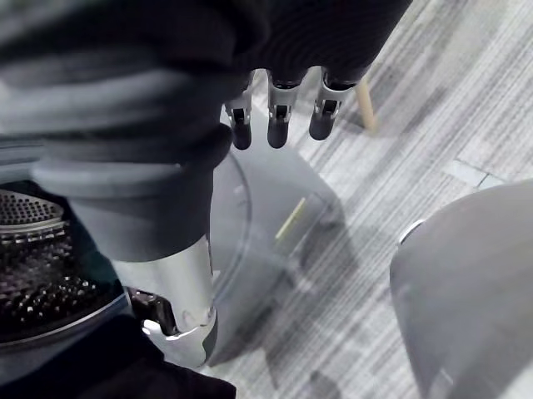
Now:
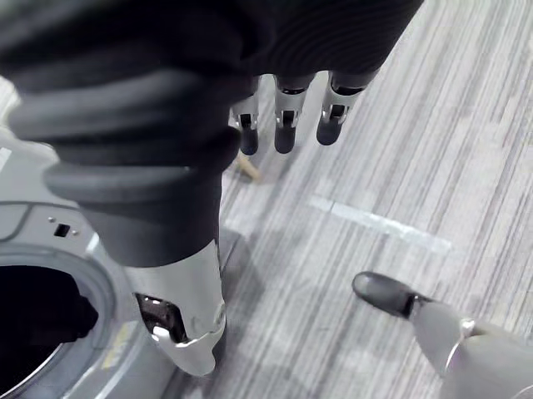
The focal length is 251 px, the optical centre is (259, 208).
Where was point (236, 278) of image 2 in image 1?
[322, 245]
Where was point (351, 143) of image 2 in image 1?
[532, 95]
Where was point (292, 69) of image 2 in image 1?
on the gripper
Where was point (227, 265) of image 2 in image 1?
[313, 228]
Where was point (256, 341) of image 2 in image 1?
[339, 320]
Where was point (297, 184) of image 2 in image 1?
[432, 142]
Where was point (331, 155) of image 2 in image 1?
[496, 109]
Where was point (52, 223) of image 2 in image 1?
hidden
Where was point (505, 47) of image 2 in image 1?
out of view
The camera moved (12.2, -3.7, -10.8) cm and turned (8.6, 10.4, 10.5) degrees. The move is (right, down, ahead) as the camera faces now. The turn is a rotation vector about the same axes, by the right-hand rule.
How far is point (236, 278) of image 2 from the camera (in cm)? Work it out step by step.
Same point in image 1: (322, 245)
Lens distortion: small
Corrected for the turn = (322, 245) rotated by (-8.6, -10.4, -10.5) degrees = (286, 275)
Parallax in x = 286 - 236 = 50 px
Pixels from centre = 286 - 259 = 27 px
Depth = (focal length * move right - pixels from centre * move ahead) / parallax = (251 * 12.2 - 27 * (-10.8)) / 50 = (3062.2 - (-291.6)) / 50 = 3353.8 / 50 = 67.1 cm
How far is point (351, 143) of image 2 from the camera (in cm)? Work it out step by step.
Same point in image 1: (532, 95)
Lens distortion: too large to triangulate
Depth ≈ 65.3 cm
